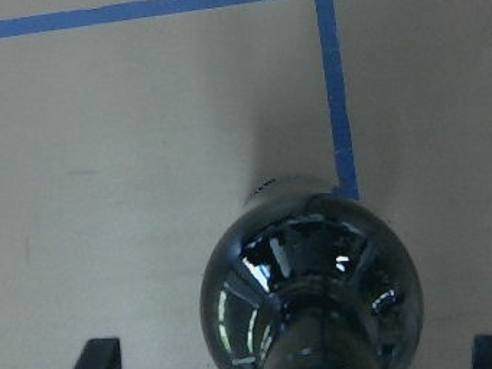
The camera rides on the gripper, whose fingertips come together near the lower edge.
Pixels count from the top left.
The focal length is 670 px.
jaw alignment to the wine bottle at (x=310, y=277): Right 0.007 m, up 0.011 m.
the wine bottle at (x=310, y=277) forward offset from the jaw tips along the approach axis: 0.028 m.
